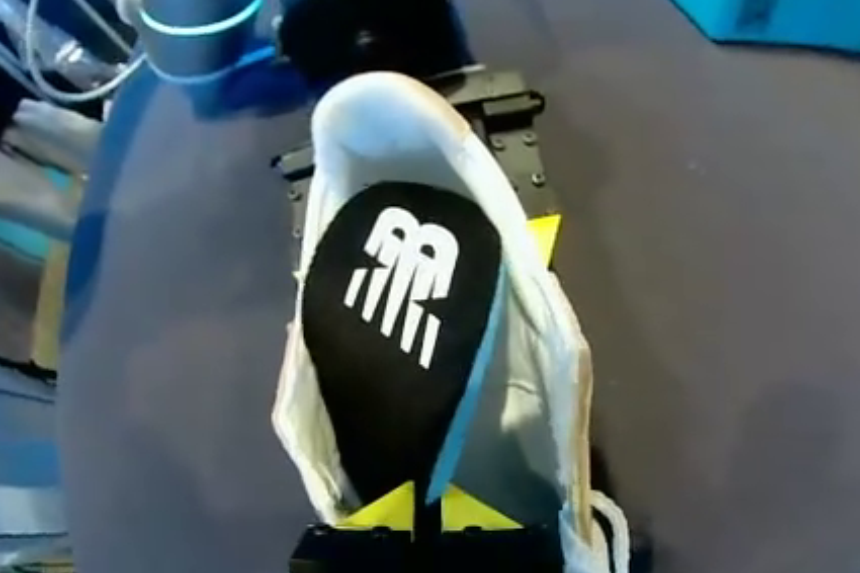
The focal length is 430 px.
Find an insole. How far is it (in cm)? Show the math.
Position in the image: (403, 296)
Opposite edges: (306, 343), (492, 343)
Size in the image = 492 - 306 = 186 px
Actual size ~ 5.2 cm
Depth = focal length * actual size / size in the image = 430 * 5.2 / 186 = 12.0 cm
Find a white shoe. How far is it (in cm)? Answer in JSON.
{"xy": [381, 128], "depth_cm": 13.0}
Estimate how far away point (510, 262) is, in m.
0.12
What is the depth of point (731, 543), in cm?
15.7
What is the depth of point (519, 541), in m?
0.08
